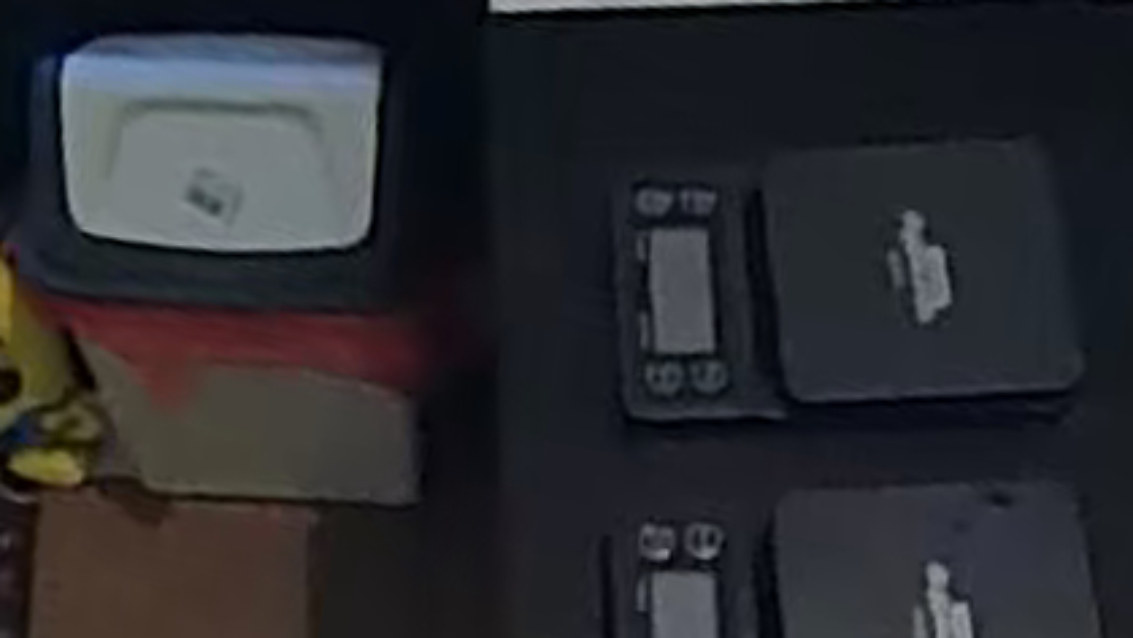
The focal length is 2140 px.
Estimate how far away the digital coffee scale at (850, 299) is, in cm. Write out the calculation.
Edges: (616, 297), (1069, 265)
Actual size ≈ 19.7 cm
Apparent size = √((1069 − 616)² + (297 − 265)²) = 454 px
Distance = focal length × actual size / apparent size = 2140 × 19.7 / 454 = 92.9 cm
